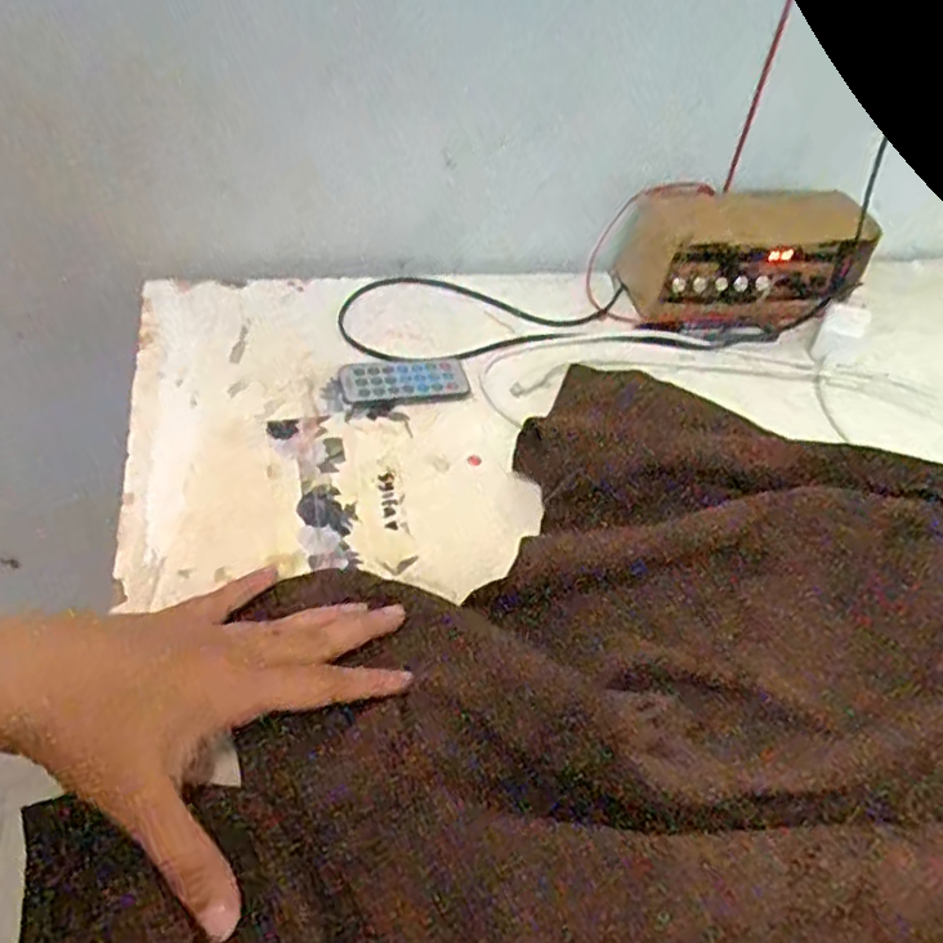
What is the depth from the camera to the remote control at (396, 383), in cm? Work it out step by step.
Edge pixels: (338, 387), (467, 377)
Actual size across the view ≈ 8.8 cm
Size in the image = √((467 − 338)² + (387 − 377)²) = 129 px
Focal length ≈ 790 px
Depth = focal length × actual size ÷ size in the image = 790 × 8.8 ÷ 129 = 53.9 cm
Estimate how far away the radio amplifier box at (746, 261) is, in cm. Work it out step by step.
Edge pixels: (613, 261), (869, 260)
Actual size across the view ≈ 20.5 cm
Size in the image = √((869 − 613)² + (261 − 260)²) = 256 px
Depth = focal length × actual size ÷ size in the image = 790 × 20.5 ÷ 256 = 63.3 cm
